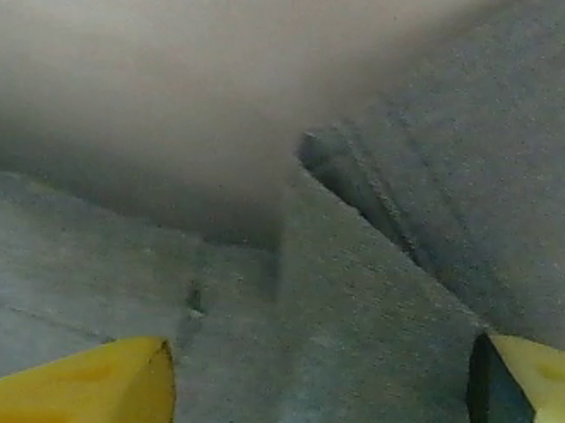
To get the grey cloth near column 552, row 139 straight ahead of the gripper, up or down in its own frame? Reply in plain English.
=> It's up in the gripper's frame.
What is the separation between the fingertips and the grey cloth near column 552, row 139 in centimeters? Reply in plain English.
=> Something like 5.1 cm.
